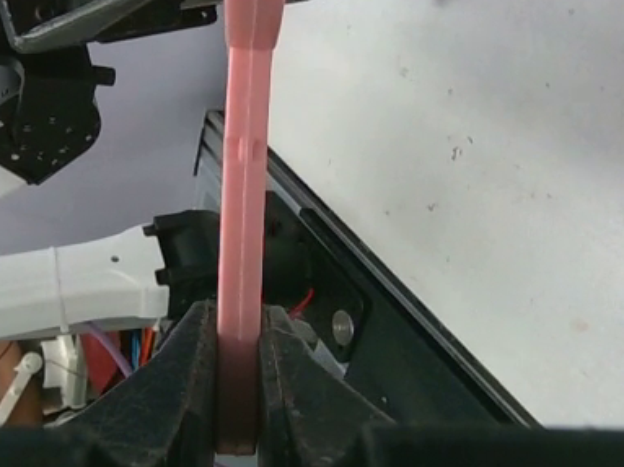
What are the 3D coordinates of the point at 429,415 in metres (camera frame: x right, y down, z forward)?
(0.083, 0.131, 0.470)

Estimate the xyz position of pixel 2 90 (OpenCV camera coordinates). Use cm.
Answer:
(-15.5, -7.2, 30.8)

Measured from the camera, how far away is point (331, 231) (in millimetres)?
570

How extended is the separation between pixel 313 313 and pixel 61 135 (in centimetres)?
31.6

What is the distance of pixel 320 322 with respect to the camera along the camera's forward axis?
0.582 metres

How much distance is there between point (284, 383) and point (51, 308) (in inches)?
16.85

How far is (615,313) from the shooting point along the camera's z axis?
1.135ft

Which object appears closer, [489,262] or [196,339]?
[196,339]

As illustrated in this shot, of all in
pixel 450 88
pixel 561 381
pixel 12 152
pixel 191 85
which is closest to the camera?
pixel 12 152

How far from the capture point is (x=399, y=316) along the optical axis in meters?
0.497

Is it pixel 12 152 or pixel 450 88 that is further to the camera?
pixel 450 88

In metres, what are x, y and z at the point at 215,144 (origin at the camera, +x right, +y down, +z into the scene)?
(-0.119, -0.110, 0.783)

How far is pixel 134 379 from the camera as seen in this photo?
0.301ft

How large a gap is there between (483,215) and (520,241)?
3.4cm

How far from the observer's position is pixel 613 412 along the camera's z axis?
349 mm

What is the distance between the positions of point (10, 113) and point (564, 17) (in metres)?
0.302

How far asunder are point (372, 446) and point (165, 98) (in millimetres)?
769

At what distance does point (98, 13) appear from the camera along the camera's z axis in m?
0.172

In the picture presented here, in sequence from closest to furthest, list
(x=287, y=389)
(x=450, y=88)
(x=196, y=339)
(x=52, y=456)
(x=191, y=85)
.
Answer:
1. (x=52, y=456)
2. (x=287, y=389)
3. (x=196, y=339)
4. (x=450, y=88)
5. (x=191, y=85)

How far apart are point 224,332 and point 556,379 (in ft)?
1.014

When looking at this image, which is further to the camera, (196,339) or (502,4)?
(502,4)

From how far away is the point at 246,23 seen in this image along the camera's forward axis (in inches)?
4.50

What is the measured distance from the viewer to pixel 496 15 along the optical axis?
408 mm
